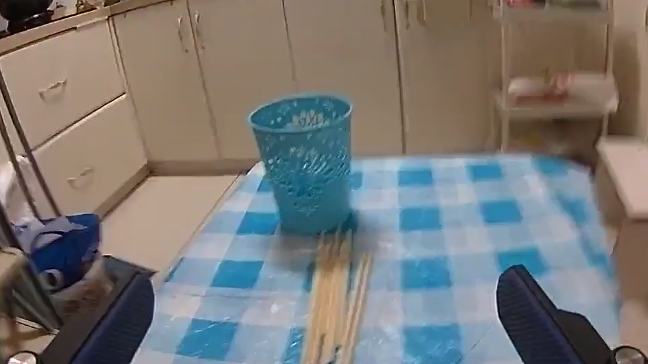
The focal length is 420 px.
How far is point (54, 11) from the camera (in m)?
1.53
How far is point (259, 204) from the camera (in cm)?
64.7
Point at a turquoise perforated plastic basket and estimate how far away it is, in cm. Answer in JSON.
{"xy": [301, 135], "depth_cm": 48.7}
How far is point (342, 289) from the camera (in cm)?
45.5
